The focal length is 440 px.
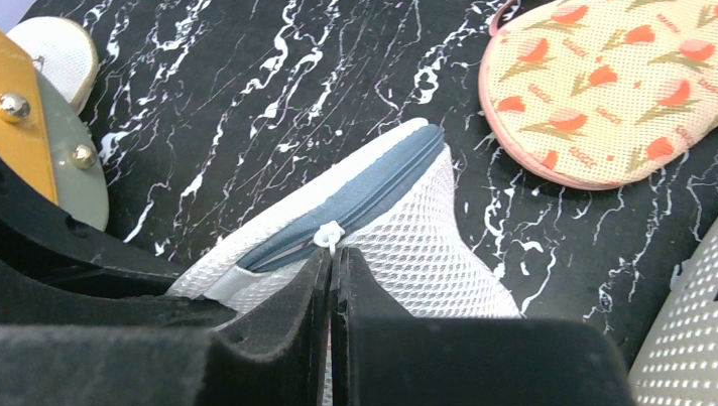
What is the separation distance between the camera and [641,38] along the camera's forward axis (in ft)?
1.163

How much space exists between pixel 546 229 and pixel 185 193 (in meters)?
0.338

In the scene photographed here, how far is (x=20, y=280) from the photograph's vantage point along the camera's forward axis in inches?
4.04

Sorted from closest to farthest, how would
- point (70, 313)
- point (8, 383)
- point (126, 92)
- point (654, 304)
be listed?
point (8, 383) < point (70, 313) < point (654, 304) < point (126, 92)

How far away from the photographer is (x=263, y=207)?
0.414 meters

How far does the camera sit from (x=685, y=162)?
1.169ft

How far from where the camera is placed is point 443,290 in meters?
0.174

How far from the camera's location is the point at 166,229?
42.5 cm

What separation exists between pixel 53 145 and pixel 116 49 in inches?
8.19

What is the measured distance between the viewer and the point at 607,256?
342 millimetres

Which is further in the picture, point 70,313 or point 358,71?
point 358,71

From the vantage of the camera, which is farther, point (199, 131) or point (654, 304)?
point (199, 131)

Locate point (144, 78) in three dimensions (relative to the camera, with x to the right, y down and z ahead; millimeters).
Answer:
(-249, -145, 505)

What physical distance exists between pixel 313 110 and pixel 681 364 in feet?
1.164

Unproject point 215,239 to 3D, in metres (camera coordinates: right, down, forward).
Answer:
(-0.136, 0.034, 0.411)

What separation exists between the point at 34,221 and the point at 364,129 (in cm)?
33.0

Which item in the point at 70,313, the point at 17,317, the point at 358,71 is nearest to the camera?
the point at 17,317

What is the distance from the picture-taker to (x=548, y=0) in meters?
0.438

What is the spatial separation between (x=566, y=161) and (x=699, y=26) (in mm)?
165

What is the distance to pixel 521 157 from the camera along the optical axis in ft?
1.142

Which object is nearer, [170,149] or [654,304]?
[654,304]

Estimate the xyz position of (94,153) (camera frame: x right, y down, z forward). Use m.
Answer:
(-0.252, -0.047, 0.412)

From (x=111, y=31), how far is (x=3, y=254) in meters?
0.536
